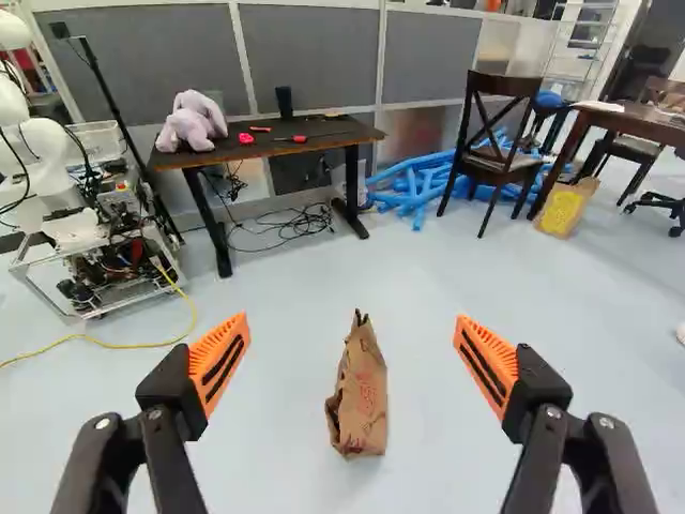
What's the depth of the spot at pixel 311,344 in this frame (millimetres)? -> 1135
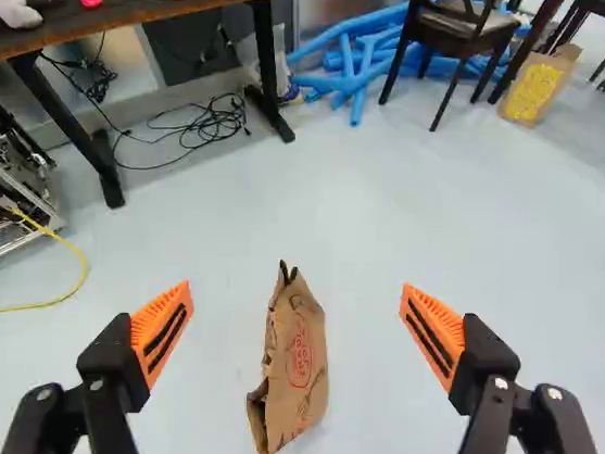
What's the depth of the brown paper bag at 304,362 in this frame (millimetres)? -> 664
